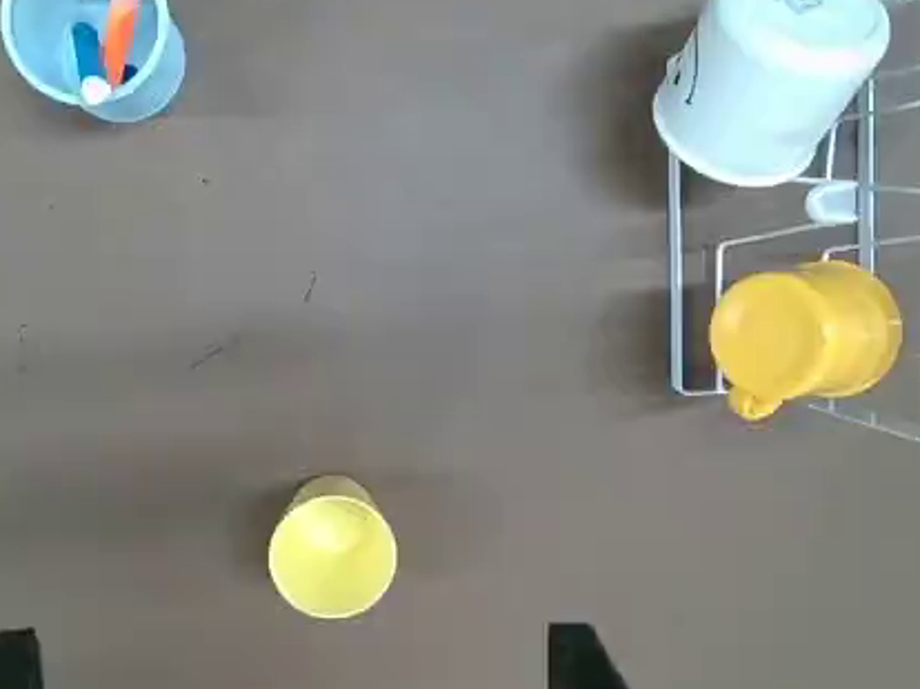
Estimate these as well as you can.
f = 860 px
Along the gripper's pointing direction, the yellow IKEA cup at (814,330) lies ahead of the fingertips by 0.268 m.
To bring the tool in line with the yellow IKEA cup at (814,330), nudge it right.
